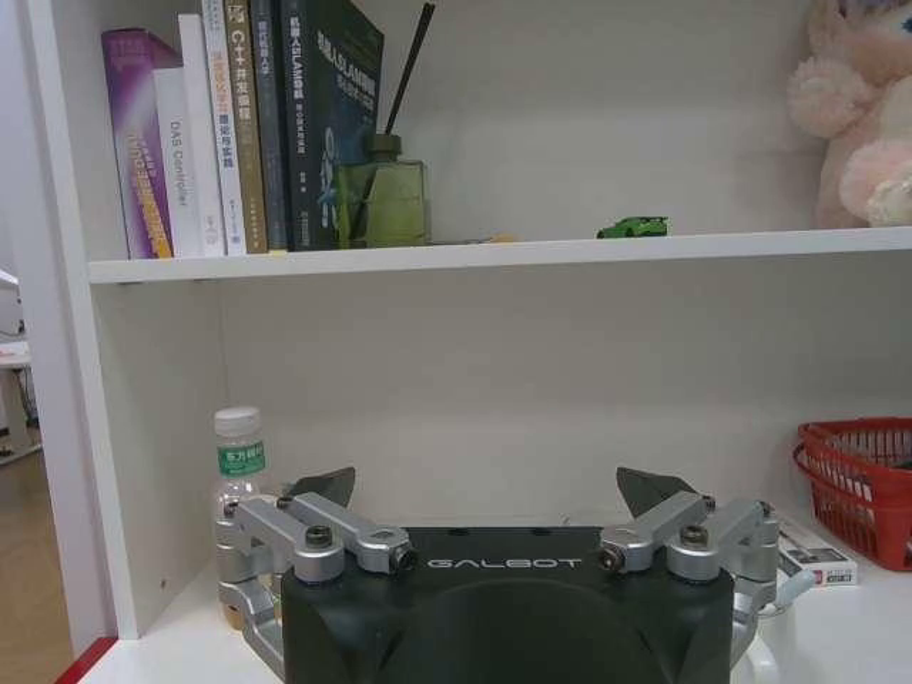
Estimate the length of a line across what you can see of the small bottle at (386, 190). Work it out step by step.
True size: about 9.0 cm
Edges: (337, 193), (425, 188)
Size in pixels = sqrt((425 - 337)^2 + (193 - 188)^2) = 88 px
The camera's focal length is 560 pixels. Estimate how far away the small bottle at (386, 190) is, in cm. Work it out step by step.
Distance = focal length * true size / size in pixels = 560 * 9.0 / 88 = 57.3 cm
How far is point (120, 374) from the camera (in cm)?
50.6
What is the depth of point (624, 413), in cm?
71.9
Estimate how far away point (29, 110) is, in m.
0.684
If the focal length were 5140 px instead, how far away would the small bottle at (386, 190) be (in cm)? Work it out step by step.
Distance = focal length * true size / size in pixels = 5140 * 9.0 / 88 = 525.7 cm
